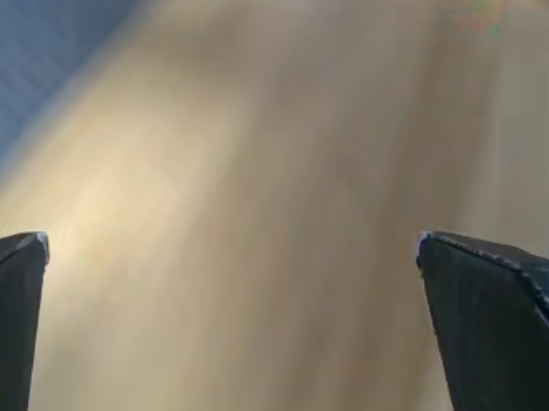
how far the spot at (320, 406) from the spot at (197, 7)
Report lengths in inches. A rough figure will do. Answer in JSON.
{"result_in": 12}
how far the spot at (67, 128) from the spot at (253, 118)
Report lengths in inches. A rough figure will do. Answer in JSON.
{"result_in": 4}
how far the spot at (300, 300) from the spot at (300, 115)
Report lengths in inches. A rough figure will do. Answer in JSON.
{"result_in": 5}
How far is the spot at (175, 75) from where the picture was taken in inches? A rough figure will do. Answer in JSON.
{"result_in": 16}
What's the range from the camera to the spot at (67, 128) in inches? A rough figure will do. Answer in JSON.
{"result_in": 15}
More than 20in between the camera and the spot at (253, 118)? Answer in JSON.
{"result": false}
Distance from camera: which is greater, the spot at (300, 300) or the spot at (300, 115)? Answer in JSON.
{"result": "spot at (300, 115)"}
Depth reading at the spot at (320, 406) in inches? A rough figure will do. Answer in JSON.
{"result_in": 11}
